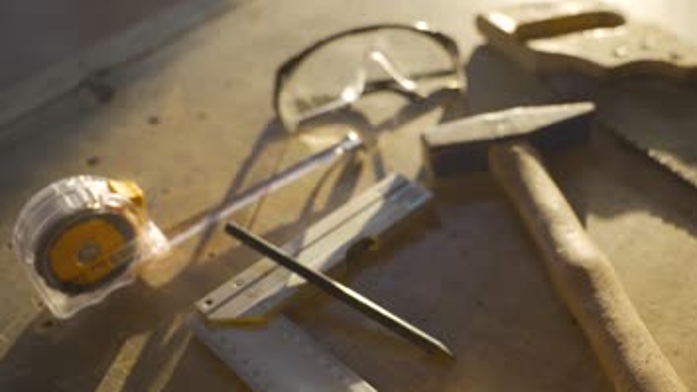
<question>What's the minimum gripper opening that fits around the tape measure at <85, 239>?
(A) 6 in (B) 2 in (C) 3 in</question>
<answer>C</answer>
<question>What would a ruler say the clear lens of safety glasses at <365, 71> is, lengthwise?
(A) 6 in (B) 15 in (C) 24 in (D) 9 in</question>
<answer>A</answer>
<question>Work out how far the metal rod at <339, 290> is from the camera's viewpoint.
(A) 37 in (B) 22 in</question>
<answer>B</answer>
<question>Let me know whether the metal rod at <339, 290> exceeds 0.77 in in width.
(A) Yes (B) No</question>
<answer>B</answer>
